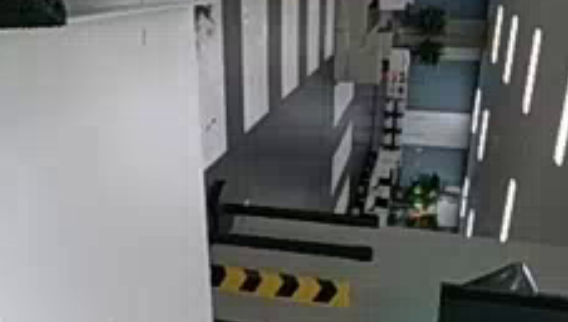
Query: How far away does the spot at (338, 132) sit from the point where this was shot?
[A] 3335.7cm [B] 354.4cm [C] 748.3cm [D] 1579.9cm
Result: C
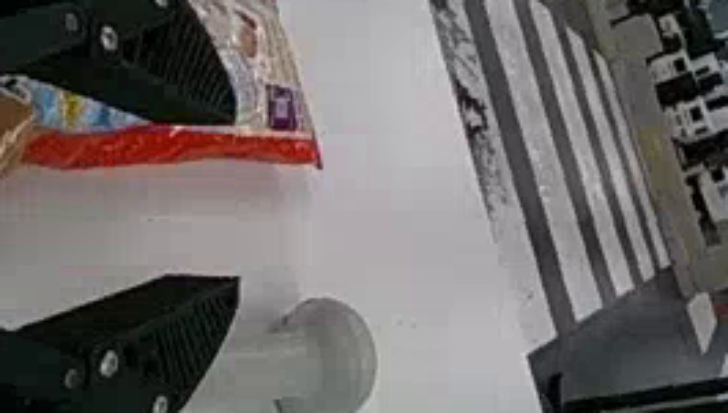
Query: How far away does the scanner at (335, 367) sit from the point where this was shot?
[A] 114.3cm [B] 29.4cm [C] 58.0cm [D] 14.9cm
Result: B
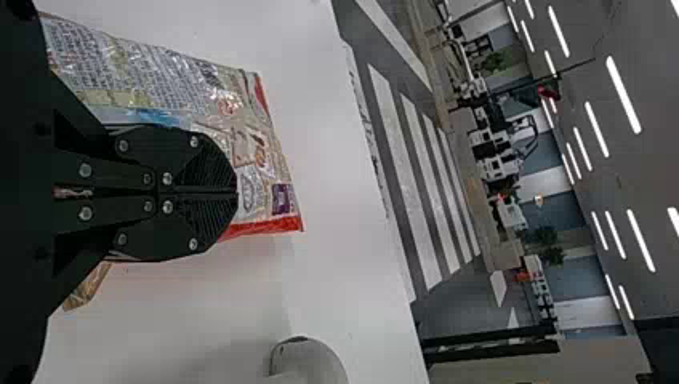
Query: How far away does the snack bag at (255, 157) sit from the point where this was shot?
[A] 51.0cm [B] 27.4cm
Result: B
